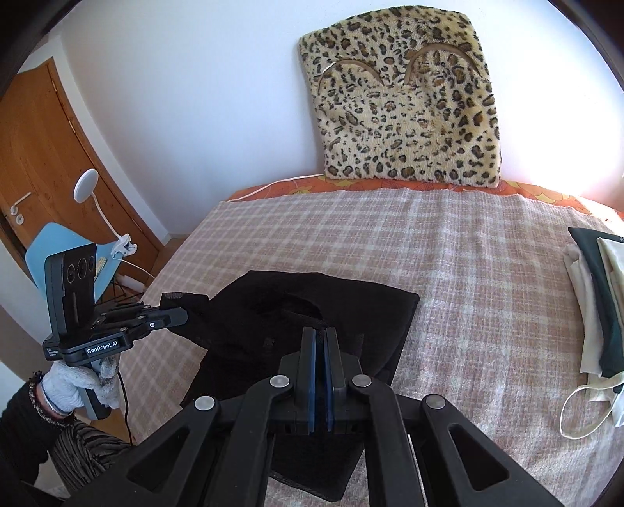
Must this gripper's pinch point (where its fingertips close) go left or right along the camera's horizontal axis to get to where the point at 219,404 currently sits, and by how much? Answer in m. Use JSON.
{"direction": "left", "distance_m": 0.032}

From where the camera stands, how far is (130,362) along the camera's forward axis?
351 mm

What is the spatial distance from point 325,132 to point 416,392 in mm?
492

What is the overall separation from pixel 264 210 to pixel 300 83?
12.97 inches

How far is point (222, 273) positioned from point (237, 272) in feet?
0.115

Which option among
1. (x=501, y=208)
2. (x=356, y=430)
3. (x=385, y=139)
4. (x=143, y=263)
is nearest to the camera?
(x=356, y=430)

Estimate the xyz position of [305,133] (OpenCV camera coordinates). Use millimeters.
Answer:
(-25, -365, 563)

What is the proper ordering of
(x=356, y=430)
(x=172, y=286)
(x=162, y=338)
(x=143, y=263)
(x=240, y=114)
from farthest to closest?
(x=143, y=263) > (x=240, y=114) > (x=172, y=286) > (x=162, y=338) > (x=356, y=430)

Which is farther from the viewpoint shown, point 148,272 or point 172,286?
point 148,272

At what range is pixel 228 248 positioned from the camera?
0.464 m

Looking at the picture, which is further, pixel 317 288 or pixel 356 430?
pixel 317 288

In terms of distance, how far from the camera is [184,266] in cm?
49.6

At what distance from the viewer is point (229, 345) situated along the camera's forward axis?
22.6cm

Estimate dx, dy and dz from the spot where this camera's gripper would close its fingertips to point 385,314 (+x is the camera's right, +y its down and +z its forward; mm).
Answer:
(71, 6, 104)

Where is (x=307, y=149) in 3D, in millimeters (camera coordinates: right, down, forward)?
(-20, -336, 601)

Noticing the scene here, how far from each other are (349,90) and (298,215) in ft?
0.921

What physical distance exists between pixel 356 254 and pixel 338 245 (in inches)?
1.42

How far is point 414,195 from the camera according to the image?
0.369m

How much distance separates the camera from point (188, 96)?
1.856 ft

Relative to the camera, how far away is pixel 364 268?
11.98 inches

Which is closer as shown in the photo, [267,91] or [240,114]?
[267,91]

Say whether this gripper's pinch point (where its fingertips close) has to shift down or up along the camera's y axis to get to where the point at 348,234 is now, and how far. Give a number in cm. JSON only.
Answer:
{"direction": "up", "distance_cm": 9.3}

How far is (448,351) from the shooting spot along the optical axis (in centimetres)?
19.7

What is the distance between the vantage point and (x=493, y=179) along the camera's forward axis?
31.0 centimetres

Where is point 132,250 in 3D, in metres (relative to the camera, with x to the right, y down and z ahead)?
(-0.678, -0.078, 0.707)

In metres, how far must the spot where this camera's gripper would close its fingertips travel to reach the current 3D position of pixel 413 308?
0.144

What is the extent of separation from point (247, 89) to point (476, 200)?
61.5 cm
